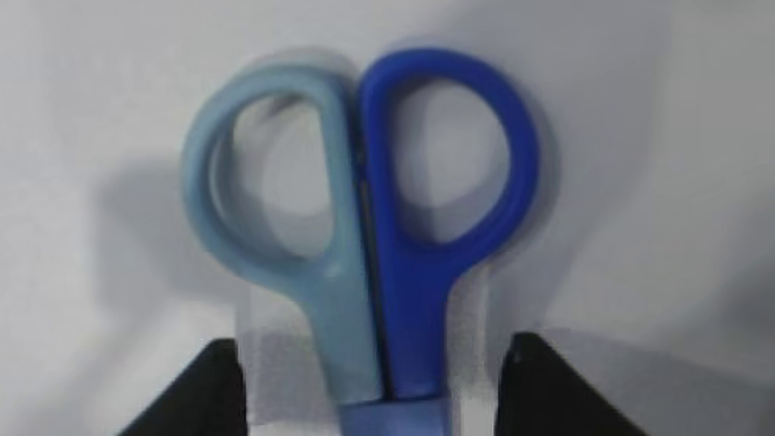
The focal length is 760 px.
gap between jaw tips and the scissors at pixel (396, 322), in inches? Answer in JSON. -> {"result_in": 0.3}
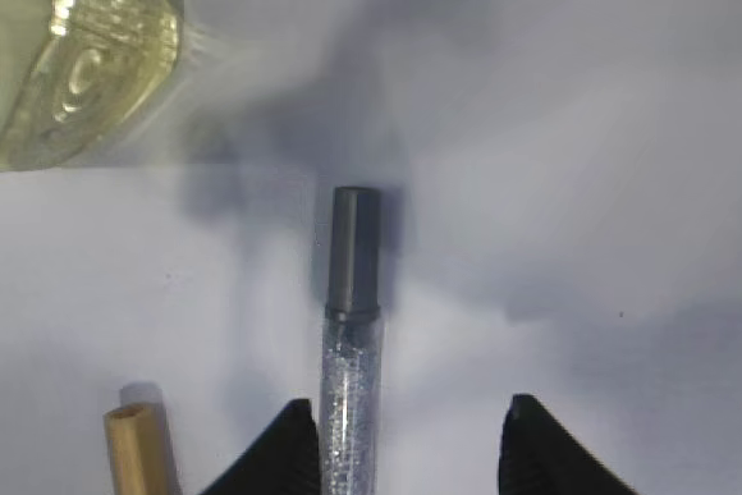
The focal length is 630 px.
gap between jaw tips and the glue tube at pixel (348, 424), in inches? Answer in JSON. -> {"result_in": 1.8}
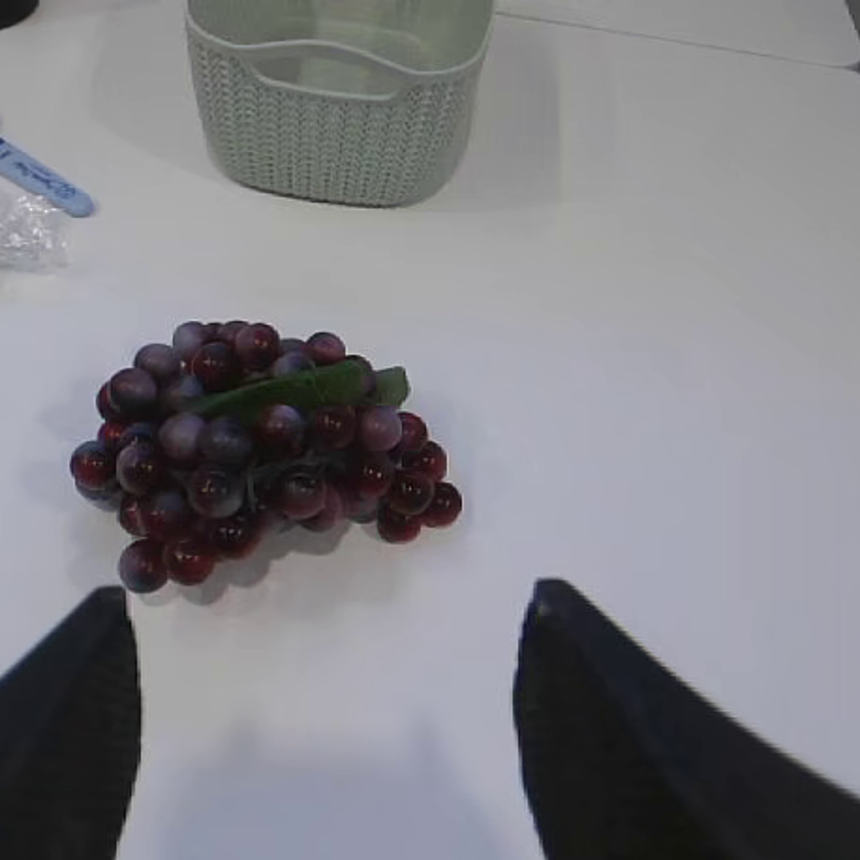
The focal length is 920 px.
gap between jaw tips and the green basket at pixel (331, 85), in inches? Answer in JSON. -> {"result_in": 15.0}
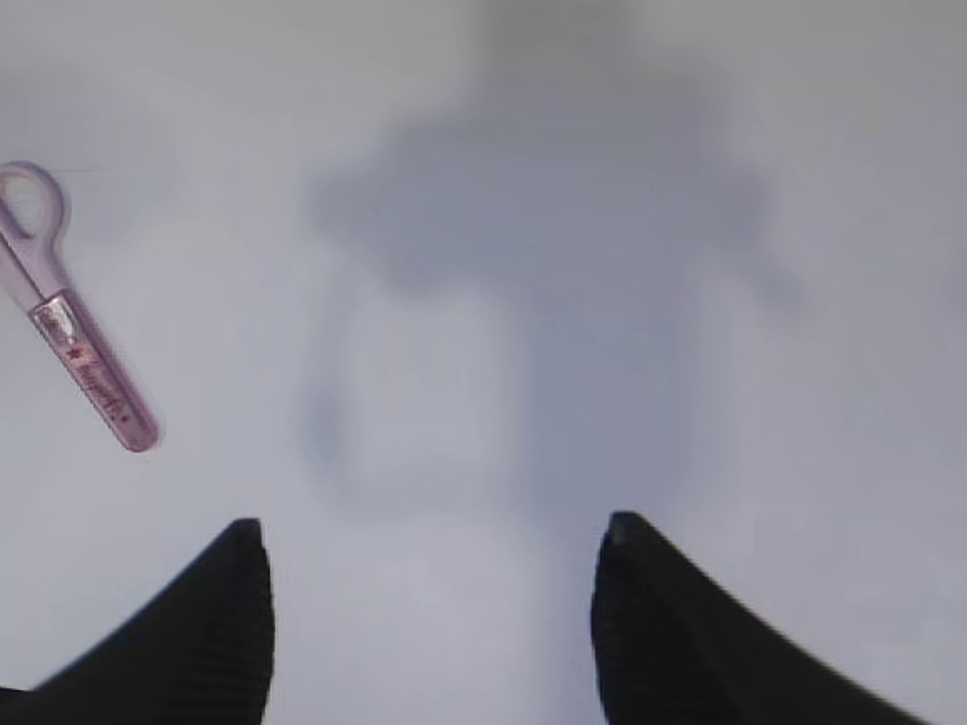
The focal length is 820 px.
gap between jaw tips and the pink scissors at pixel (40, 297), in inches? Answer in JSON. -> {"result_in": 10.1}
